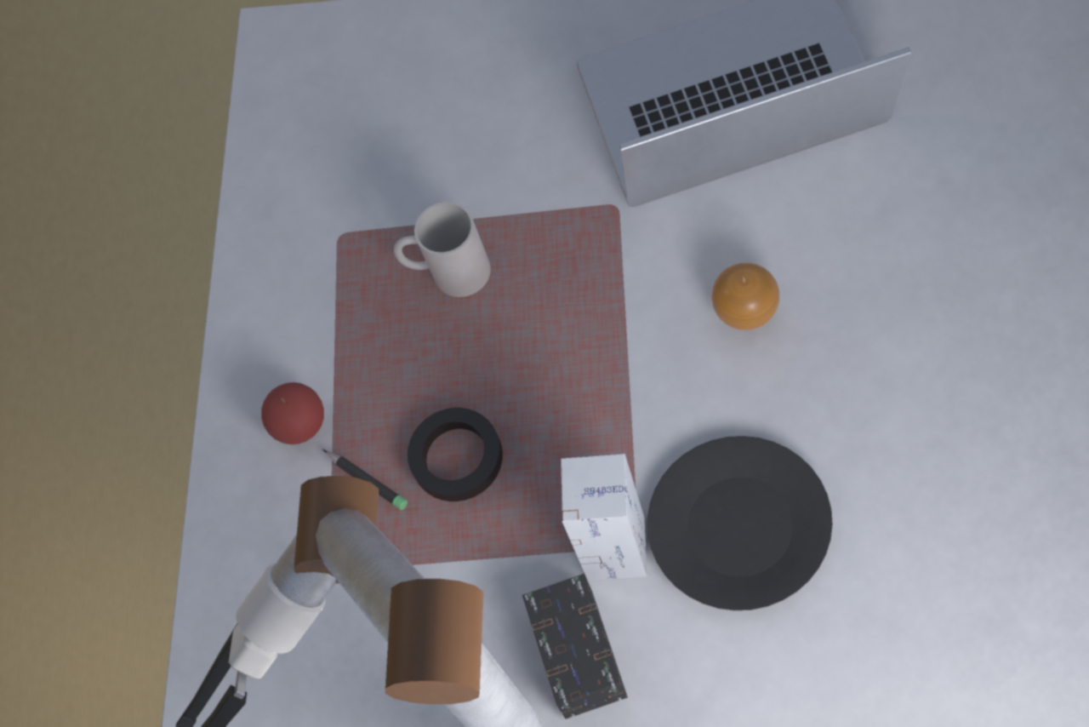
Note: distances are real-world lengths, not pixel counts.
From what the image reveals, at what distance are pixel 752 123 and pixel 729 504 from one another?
452mm

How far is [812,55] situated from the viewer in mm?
2255

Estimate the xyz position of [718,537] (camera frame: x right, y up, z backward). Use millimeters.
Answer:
(202, -202, -2009)

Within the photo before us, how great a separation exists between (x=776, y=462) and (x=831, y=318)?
20.5 centimetres

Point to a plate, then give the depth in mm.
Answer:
(739, 523), 2013 mm

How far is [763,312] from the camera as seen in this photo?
206.5cm

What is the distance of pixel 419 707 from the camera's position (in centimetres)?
198.4

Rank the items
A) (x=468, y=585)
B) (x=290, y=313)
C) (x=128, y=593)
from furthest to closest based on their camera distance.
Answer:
(x=128, y=593) > (x=290, y=313) > (x=468, y=585)

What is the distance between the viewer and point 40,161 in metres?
3.466

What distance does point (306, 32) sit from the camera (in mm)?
2416

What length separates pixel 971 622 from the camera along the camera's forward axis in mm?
1926

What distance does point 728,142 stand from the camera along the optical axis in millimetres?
2091

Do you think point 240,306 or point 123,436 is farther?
point 123,436

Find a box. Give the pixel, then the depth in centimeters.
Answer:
(603,517), 182.6 centimeters

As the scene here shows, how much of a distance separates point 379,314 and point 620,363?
0.321 meters

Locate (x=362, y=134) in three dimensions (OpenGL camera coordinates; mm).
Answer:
(-245, 308, -2329)

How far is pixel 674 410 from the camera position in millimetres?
2089

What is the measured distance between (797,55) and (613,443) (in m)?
0.583

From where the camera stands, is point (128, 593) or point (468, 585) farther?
point (128, 593)
